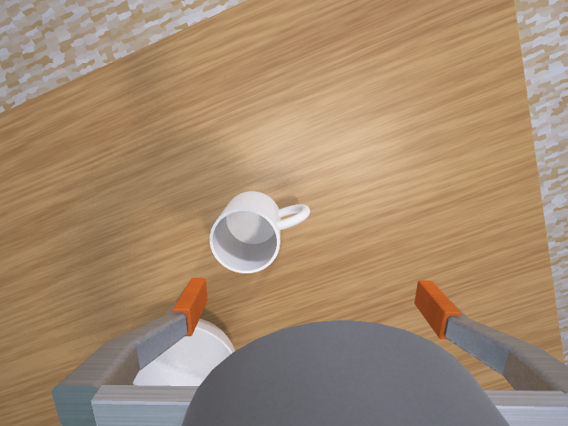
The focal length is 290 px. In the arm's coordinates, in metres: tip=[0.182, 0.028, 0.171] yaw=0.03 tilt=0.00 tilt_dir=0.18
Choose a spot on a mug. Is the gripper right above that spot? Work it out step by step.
Mug: pixel (251, 232)
Spot straight below the gripper: (296, 194)
Gap right in the picture ≈ -0.056 m
Gap up in the picture ≈ -0.049 m
Picture right, in the arm's axes = (cos(yaw), sin(yaw)) = (cos(0.03), sin(0.03)) = (1.000, 0.030)
Picture up, in the arm's axes = (-sin(yaw), cos(yaw)) = (-0.030, 1.000)
Move = gap right × picture right + gap up × picture up = -0.056 × (1.000, 0.030) + (-0.049) × (-0.030, 1.000) = (-0.055, -0.051) m
Goal = tip + move = (0.182, 0.028) + (-0.055, -0.051) = (0.127, -0.023) m
Distance to move = √((-0.055)² + (-0.051)²) = 0.075 m
Lined up (within 0.02 m)? 0.075 ≥ 0.02, so no
